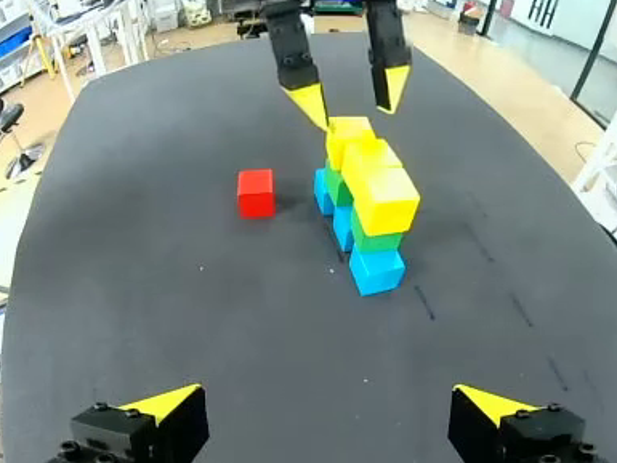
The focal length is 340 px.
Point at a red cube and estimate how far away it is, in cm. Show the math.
Pixel: (257, 199)
Edges: (256, 170), (256, 217)
Apparent size = 217 - 170 = 47 px
Physical size ≈ 4.1 cm
Depth = focal length · physical size / apparent size = 340 · 4.1 / 47 = 29.7 cm
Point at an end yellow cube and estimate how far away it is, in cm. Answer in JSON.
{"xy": [367, 156], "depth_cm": 21.3}
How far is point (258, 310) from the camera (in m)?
0.242
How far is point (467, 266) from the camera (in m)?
0.282
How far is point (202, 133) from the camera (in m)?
0.354
